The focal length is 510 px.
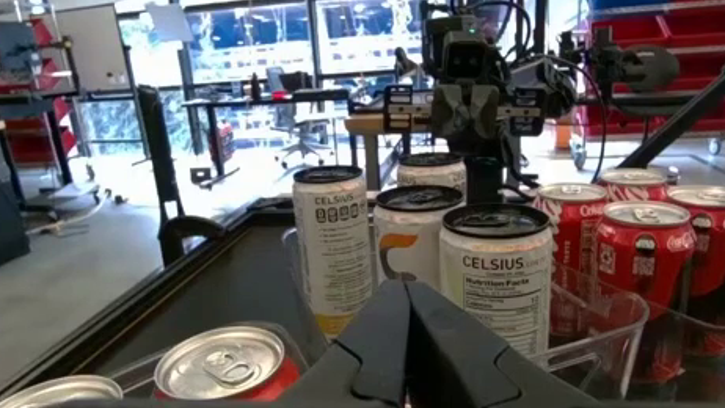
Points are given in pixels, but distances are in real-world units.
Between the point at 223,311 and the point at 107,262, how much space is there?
2817 mm

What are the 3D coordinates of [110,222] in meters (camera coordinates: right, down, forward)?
(-1.883, 0.135, 3.760)

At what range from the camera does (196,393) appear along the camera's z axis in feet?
0.734

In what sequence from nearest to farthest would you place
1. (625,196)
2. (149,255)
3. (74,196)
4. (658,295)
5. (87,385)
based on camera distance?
1. (87,385)
2. (658,295)
3. (625,196)
4. (149,255)
5. (74,196)

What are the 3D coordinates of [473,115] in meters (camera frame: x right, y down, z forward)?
(0.109, -0.088, 0.506)

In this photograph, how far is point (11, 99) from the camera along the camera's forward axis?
3.475 m

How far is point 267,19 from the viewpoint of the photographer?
14.052ft

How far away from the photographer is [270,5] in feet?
13.951

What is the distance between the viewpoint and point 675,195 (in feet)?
1.367

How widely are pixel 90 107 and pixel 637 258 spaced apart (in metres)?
4.530

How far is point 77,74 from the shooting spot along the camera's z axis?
3644mm

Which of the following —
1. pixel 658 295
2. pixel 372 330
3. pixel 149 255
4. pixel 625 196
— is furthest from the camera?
pixel 149 255

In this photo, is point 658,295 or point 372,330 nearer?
point 372,330

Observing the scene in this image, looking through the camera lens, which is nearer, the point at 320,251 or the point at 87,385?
the point at 87,385

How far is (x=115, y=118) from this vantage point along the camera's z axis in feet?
13.495

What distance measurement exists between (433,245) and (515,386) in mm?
266

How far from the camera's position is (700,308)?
382mm

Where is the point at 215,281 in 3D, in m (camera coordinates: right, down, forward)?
(-0.183, 0.097, 0.627)

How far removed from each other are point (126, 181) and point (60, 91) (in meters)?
1.076

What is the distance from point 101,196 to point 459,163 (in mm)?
4328

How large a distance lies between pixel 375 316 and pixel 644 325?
13.35 inches

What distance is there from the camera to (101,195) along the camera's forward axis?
13.572ft

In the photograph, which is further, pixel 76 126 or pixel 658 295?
pixel 76 126
